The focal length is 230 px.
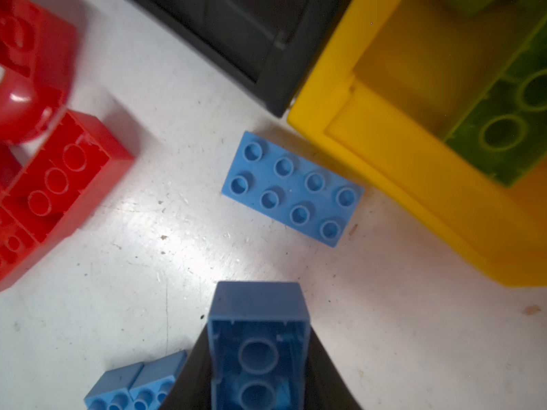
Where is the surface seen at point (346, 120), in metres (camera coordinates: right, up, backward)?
(0.025, 0.028, -0.083)

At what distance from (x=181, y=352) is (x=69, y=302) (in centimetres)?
8.1

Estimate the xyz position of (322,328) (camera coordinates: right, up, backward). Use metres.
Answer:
(0.029, -0.072, -0.144)

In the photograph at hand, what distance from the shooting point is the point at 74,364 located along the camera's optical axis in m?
0.150

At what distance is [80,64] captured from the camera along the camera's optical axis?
12.0cm

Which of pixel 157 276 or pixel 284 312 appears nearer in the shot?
pixel 284 312

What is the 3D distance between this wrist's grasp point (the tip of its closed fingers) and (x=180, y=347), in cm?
8.4

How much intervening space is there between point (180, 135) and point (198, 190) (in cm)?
3.1

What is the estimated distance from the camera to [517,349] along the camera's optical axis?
0.478 feet

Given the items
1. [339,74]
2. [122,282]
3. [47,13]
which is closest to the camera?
[339,74]

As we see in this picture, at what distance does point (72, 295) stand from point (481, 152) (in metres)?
0.237

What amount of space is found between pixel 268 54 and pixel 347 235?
0.097 metres

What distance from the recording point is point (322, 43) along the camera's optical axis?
7.2 cm

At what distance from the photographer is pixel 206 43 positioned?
80 millimetres

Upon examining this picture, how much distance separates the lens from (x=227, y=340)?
0.240 feet

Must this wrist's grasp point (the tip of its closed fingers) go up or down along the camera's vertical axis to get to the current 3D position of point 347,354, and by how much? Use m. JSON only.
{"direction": "down", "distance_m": 0.037}

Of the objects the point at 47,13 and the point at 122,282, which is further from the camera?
the point at 122,282

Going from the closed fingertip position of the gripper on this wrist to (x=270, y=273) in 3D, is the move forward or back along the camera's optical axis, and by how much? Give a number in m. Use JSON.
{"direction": "forward", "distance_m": 0.044}

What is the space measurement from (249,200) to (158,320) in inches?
4.00

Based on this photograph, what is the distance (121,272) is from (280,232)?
0.105m

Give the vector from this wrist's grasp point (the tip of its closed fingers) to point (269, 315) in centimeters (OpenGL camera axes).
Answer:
(0.7, 1.8, 2.2)

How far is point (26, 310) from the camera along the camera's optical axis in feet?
0.471

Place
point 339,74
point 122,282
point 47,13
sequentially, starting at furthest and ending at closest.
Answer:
point 122,282
point 47,13
point 339,74

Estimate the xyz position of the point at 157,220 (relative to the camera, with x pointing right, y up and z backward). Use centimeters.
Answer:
(-7.1, -0.9, -13.3)

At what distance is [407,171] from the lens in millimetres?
88

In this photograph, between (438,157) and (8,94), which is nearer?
(438,157)

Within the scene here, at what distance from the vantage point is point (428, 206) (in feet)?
0.306
